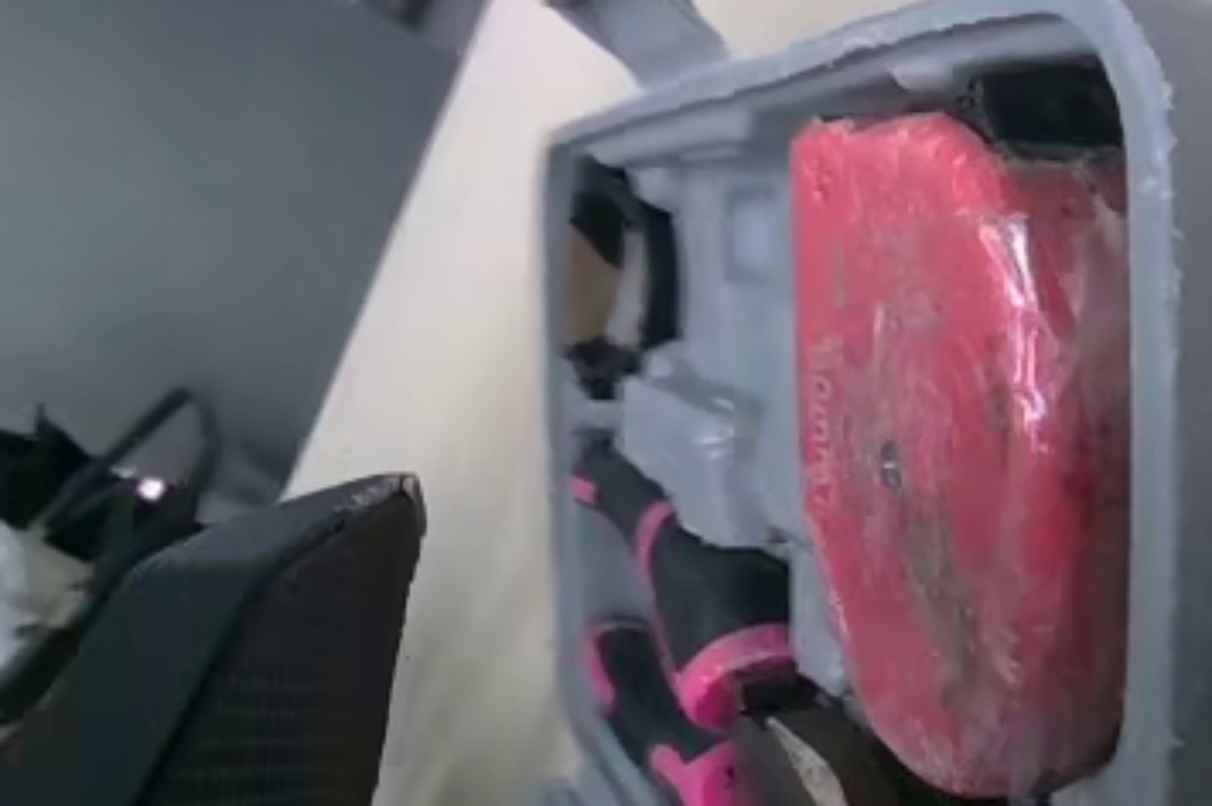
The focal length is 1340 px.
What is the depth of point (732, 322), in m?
0.19
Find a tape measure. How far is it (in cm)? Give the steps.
Pixel: (961, 449)
Edges: (959, 121), (959, 794)
Apparent size = 794 - 121 = 673 px
Physical size ≈ 5.1 cm
Distance from the camera = focal length · physical size / apparent size = 1340 · 5.1 / 673 = 10.2 cm
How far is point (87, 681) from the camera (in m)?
0.07
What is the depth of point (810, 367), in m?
0.13
